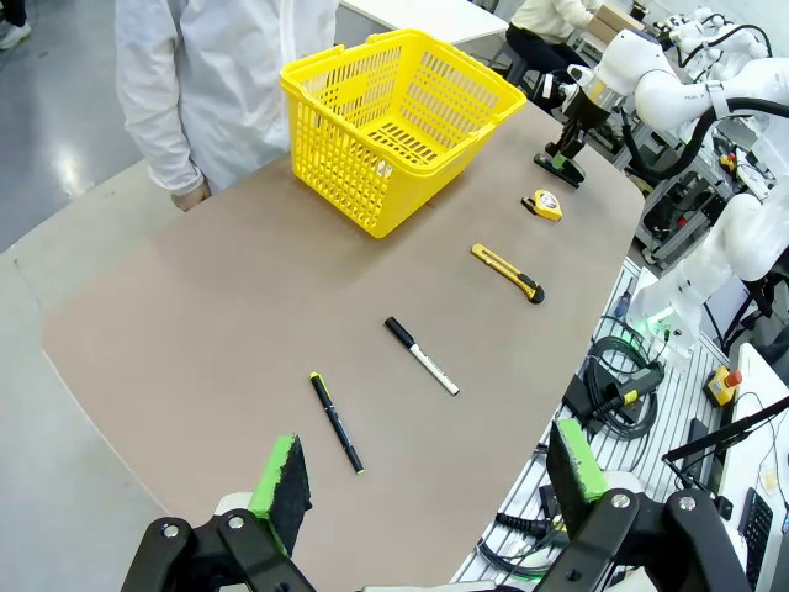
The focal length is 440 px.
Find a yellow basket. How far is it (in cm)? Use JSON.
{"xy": [396, 111], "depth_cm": 82.8}
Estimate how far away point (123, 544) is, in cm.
105.3
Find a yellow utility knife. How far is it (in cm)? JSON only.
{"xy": [508, 273], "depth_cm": 72.0}
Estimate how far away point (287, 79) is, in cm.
51.4
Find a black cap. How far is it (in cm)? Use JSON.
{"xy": [398, 331], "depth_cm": 60.1}
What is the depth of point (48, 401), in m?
1.164
